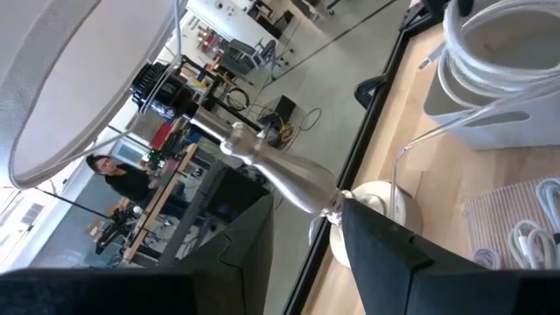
Query: Estimate how far the lamp stem located at (280, 178) sits to the left or right of the gripper tips.
Result: left by 1.3cm
Query: What's the sideways correction so the jaws line up with the white bin located at (523, 132)?
A: left by 22.5cm
B: right by 22.5cm
Result: B: right by 22.5cm
Query: Suppose you drive the end effector forward by 22cm. Would you still come up short of the white bin located at (523, 132)?
A: Yes
B: No
Result: B: No
Query: Tell me the along-axis distance from the gripper's tips to the lamp stem located at (280, 178).
A: 13.6cm
B: 19.5cm
C: 28.1cm
Result: B: 19.5cm
